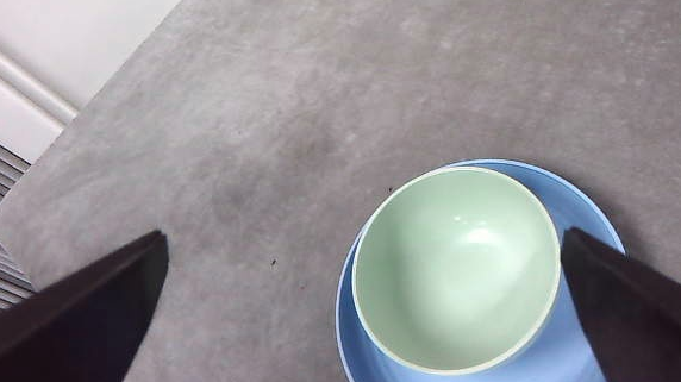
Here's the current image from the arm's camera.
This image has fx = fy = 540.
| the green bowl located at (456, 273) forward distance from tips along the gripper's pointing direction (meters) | 0.215 |
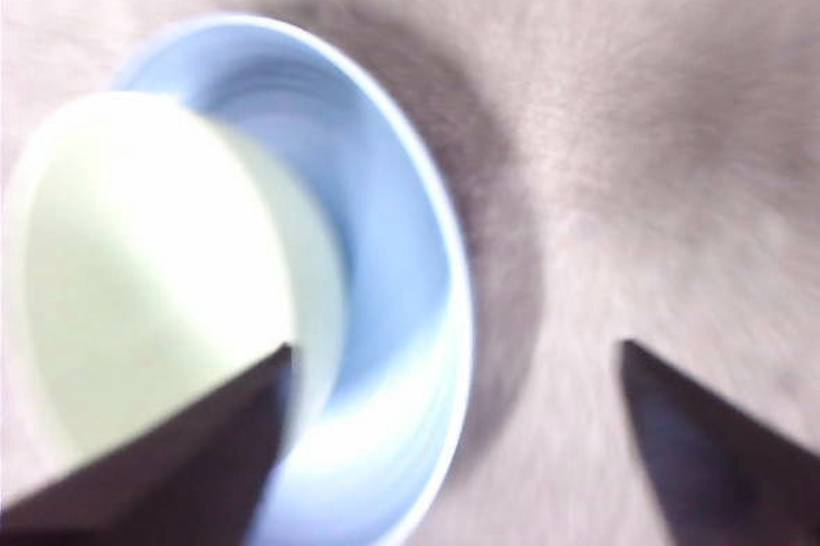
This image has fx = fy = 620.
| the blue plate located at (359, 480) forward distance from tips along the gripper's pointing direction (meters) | 0.063 |
